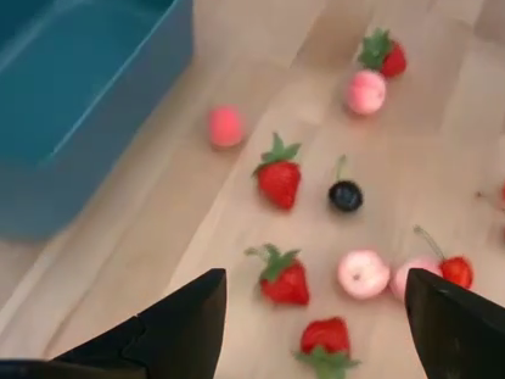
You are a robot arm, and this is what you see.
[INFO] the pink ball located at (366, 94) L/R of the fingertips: Right.
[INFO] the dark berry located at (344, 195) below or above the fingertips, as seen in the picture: Above.
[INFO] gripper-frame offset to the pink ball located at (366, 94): Right by 6.6 centimeters, up by 4.2 centimeters, forward by 23.5 centimeters.
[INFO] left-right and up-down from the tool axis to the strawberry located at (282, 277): Left by 0.3 centimeters, down by 6.2 centimeters.
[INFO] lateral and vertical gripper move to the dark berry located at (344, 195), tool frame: Right by 4.2 centimeters, down by 2.4 centimeters.
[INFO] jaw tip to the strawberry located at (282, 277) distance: 13.8 centimeters.
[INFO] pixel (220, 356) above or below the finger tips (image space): Below.
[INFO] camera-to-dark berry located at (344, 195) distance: 28.1 centimeters.
